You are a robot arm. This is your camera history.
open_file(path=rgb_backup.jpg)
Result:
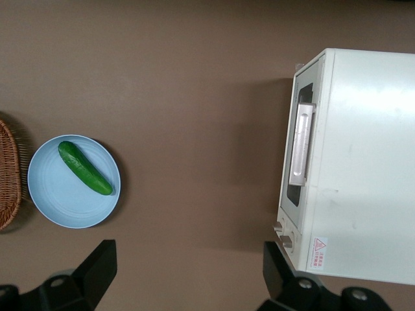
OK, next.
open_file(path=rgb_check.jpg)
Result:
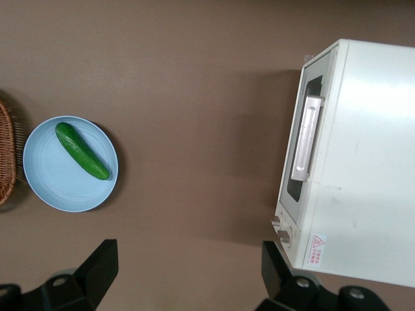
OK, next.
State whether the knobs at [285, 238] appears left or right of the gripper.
right
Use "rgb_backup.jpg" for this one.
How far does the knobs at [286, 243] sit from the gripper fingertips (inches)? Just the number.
13.5
